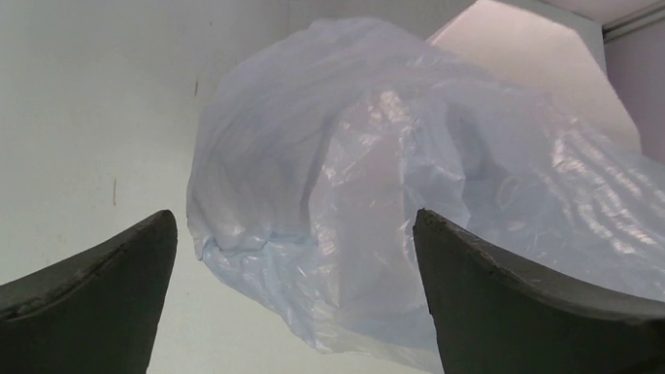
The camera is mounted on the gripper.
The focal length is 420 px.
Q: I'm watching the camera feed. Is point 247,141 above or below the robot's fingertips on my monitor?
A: above
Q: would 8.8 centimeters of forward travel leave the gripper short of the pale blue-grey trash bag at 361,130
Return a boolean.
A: false
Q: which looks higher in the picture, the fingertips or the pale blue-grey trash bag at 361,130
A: the pale blue-grey trash bag at 361,130
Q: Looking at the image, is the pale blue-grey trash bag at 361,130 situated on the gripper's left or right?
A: right
